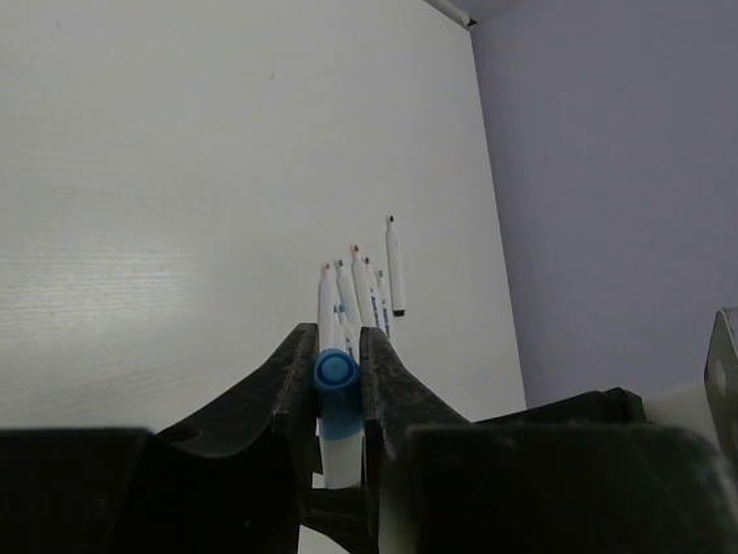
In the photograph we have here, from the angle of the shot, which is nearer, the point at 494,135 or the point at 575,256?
the point at 575,256

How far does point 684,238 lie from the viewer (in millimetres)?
703

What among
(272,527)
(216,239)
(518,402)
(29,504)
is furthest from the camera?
(518,402)

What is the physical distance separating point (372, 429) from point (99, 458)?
48 millimetres

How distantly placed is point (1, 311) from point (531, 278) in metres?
0.725

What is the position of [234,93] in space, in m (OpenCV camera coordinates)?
(-0.113, -0.153, 0.426)

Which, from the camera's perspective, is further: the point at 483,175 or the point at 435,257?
the point at 483,175

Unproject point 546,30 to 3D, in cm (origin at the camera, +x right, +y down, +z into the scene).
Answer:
(27.7, -38.4, 80.0)

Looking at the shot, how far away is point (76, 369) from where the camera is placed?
30.1 centimetres

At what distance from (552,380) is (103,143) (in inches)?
28.37

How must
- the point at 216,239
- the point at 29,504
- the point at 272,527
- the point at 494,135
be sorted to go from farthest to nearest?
the point at 494,135 → the point at 216,239 → the point at 272,527 → the point at 29,504

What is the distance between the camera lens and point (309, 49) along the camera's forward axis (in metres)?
0.510

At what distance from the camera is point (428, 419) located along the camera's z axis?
7.9 centimetres

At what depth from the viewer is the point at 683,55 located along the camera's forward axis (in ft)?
2.273

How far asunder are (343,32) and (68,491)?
1.970 feet

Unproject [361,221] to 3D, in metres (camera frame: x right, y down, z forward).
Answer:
(-0.008, -0.058, 0.538)

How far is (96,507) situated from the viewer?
31 mm

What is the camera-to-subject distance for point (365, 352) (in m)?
0.116

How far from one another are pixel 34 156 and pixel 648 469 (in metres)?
0.353

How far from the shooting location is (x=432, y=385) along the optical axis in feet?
1.972

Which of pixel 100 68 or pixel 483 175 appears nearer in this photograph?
pixel 100 68

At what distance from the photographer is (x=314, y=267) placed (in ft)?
1.553

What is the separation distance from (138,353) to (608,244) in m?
0.670
